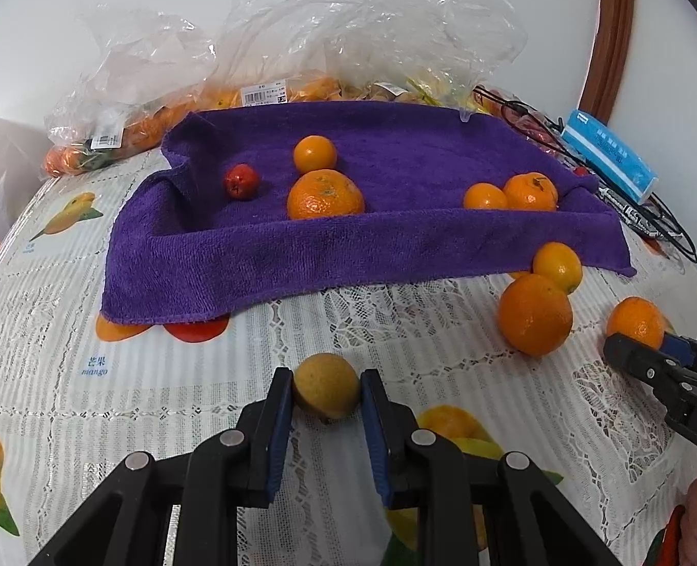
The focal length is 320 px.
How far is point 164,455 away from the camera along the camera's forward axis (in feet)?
0.313

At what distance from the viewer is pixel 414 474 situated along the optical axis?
0.216ft

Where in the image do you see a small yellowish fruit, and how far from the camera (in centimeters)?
(326,393), 10.4 centimeters

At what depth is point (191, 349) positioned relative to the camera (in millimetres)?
130

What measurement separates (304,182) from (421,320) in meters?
0.095

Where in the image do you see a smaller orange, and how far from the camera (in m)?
(314,154), 0.211 m

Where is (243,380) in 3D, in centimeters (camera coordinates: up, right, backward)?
(-4.1, -4.4, -12.4)

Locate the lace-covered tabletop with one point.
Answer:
(74, 354)

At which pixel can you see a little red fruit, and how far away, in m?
(241, 182), 0.189 m

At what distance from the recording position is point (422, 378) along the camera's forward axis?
131 mm

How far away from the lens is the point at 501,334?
15.1cm

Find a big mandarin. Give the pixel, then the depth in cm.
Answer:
(325,195), 15.9 cm

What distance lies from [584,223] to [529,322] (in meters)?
0.116

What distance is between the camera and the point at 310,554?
7.7cm

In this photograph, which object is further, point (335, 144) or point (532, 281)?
point (335, 144)

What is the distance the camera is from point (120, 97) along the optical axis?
215 millimetres

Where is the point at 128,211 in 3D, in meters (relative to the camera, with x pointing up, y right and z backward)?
(0.042, -0.120, -0.140)

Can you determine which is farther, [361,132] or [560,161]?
[560,161]

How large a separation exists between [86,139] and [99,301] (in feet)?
0.739

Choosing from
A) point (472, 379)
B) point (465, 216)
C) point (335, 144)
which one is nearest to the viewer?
point (472, 379)

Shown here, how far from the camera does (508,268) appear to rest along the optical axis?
178mm

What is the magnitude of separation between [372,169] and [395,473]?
0.746 feet
